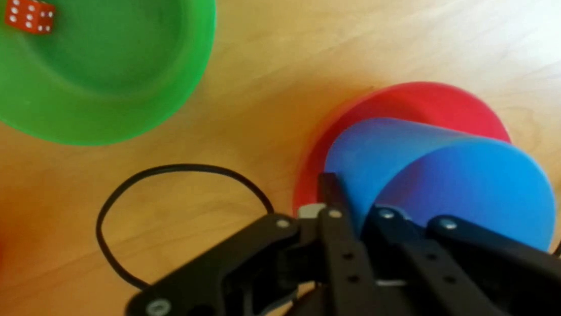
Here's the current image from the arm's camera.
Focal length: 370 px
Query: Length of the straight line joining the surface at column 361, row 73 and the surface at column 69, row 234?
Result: 20.8 cm
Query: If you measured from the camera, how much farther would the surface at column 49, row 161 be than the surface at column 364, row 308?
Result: 14.0 cm
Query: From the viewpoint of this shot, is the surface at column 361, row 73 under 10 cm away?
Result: No
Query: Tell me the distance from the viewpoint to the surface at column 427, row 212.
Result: 19.6 cm
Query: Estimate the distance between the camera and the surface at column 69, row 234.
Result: 23.3 cm
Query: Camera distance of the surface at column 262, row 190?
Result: 23.9 cm
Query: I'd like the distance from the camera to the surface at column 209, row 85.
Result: 21.3 cm
